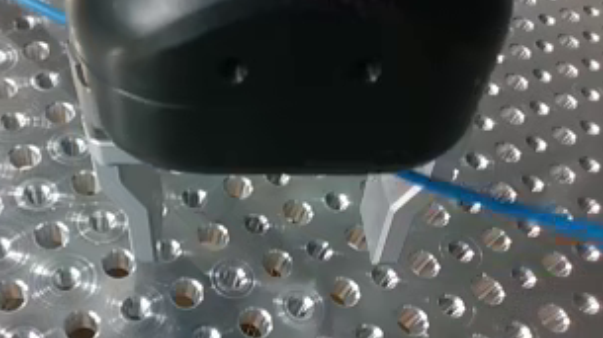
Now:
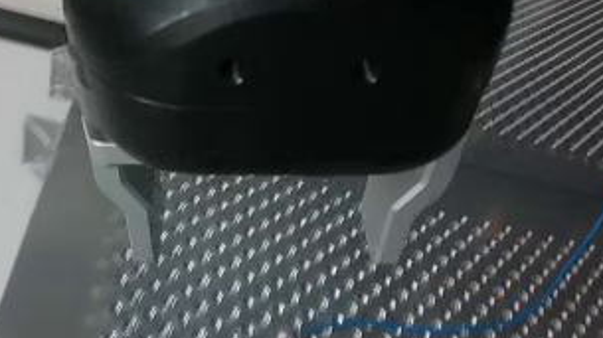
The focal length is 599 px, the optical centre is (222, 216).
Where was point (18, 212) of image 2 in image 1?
out of view
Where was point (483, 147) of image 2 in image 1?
out of view
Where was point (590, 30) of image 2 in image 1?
out of view
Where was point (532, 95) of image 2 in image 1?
out of view
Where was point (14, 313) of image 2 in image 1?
out of view
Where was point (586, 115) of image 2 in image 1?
out of view
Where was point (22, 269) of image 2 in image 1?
out of view
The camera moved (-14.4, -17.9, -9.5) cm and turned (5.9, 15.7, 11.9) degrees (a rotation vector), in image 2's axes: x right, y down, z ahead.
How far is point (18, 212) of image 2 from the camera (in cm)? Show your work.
In image 1: out of view, so can't triangulate
Depth by eye ≈ 40.6 cm
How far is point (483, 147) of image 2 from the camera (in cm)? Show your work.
In image 1: out of view, so can't triangulate
Depth by eye ≈ 56.9 cm
